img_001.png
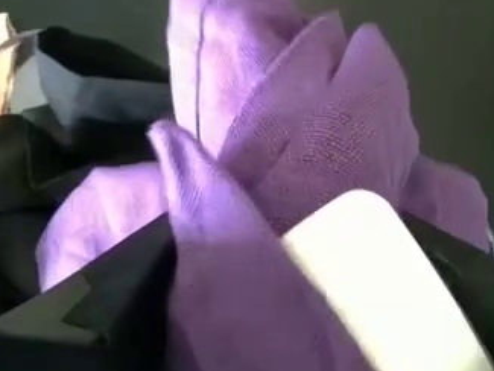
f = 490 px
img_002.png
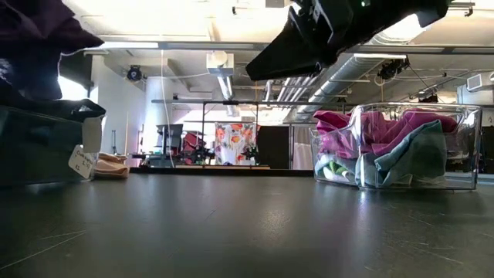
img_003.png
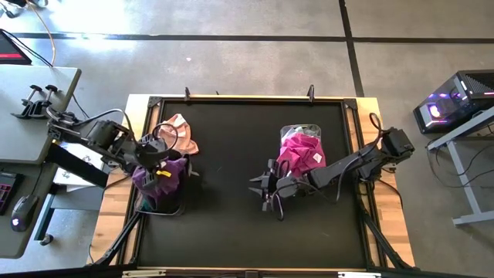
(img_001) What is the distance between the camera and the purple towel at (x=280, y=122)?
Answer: roughly 104 millimetres
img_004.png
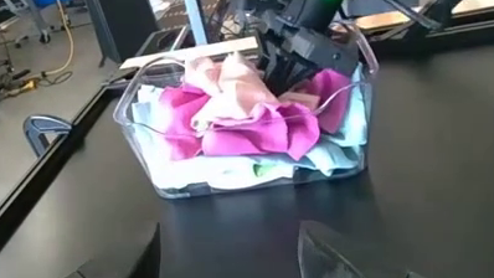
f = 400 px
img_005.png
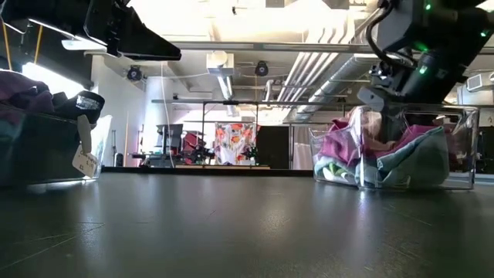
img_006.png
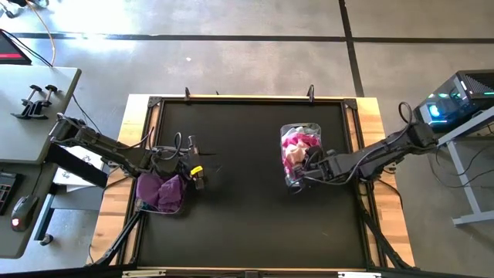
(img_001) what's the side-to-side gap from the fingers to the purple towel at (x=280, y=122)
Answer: 3 millimetres to the left
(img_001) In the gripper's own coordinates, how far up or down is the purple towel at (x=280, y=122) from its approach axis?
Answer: 25 millimetres up
